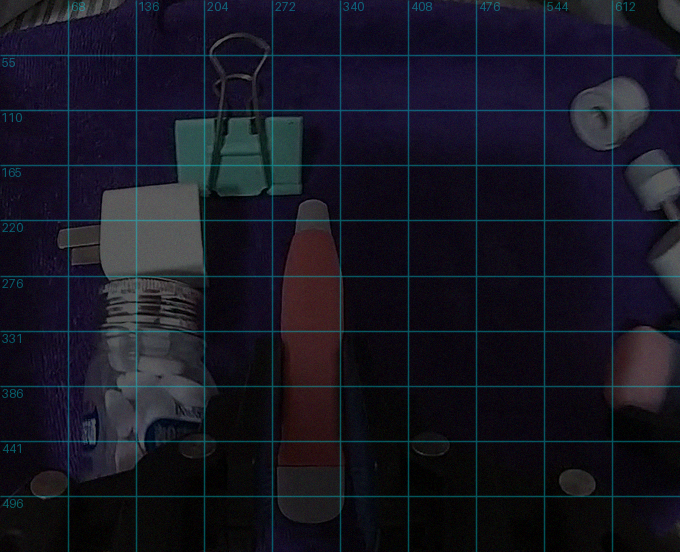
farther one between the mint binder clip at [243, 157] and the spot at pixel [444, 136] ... the spot at pixel [444, 136]
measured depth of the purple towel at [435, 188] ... 18 cm
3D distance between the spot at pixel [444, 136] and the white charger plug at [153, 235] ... 12 cm
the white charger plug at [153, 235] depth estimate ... 12 cm
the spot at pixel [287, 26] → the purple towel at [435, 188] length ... 8 cm
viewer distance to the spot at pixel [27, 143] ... 14 cm
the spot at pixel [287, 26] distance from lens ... 16 cm
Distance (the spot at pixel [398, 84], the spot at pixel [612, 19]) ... 15 cm
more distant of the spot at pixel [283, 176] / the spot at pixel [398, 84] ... the spot at pixel [398, 84]
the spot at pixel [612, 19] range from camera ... 22 cm
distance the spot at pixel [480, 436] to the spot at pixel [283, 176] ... 11 cm
